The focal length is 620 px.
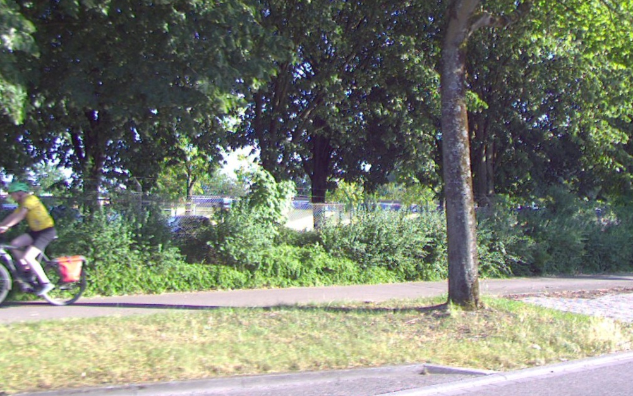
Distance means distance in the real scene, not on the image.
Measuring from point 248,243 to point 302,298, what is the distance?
3.08 m

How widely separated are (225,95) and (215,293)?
11.7ft

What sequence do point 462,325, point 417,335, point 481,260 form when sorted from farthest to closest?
1. point 481,260
2. point 462,325
3. point 417,335

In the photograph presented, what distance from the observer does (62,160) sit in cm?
2091

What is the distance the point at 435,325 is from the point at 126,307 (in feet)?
15.2

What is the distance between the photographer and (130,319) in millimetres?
8267

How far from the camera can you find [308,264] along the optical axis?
14050mm

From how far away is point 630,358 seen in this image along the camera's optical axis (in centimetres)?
769

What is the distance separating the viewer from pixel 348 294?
11.3 metres

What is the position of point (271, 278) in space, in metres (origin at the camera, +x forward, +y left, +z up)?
(13.43, 0.99, -1.68)

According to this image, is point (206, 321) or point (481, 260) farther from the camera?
point (481, 260)

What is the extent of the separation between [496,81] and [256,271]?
12.1 meters

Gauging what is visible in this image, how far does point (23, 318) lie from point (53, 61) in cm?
644

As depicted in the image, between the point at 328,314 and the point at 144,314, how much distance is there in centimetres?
271

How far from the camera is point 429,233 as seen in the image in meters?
15.9

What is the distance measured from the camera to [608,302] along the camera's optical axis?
40.9 feet

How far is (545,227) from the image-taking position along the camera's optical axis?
1892 cm

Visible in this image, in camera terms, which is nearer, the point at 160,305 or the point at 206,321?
the point at 206,321

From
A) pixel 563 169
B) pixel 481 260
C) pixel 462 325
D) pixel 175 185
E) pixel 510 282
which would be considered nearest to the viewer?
pixel 462 325

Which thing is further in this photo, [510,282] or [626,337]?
[510,282]

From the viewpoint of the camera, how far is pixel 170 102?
9269mm

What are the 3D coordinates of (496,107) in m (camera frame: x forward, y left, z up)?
(21.54, -6.07, 2.96)

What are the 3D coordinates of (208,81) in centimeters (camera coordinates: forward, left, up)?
(929, 163, 167)
